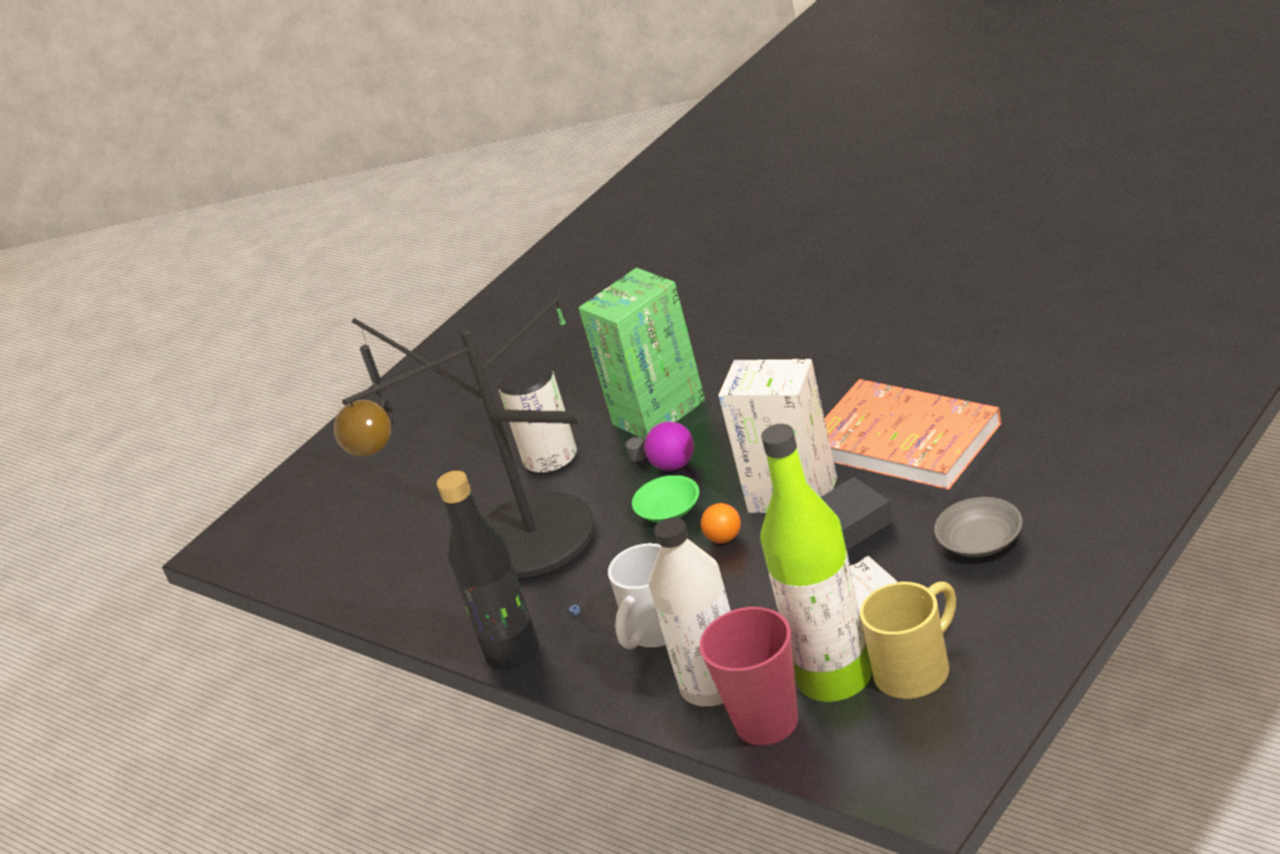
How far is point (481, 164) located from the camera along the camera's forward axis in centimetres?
468.5

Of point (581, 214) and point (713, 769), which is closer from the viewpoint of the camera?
point (713, 769)

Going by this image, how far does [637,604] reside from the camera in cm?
206.0

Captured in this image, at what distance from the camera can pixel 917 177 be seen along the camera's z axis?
2.744 meters

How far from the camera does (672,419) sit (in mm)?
2403

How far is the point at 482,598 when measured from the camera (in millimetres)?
2060

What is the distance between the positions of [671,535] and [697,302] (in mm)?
759

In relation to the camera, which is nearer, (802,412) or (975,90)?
(802,412)

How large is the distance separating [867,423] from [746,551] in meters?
0.221

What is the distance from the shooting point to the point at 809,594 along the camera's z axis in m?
1.889

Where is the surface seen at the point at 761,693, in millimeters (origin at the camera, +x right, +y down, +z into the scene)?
(114, 250, 1892)

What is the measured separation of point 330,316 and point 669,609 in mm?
2469

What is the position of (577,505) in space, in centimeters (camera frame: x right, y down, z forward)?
(-7.1, 8.9, 229.7)

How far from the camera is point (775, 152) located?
2.893 m

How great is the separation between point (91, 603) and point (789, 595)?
2.073 m

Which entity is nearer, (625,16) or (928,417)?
(928,417)

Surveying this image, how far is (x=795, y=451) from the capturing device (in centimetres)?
183.3
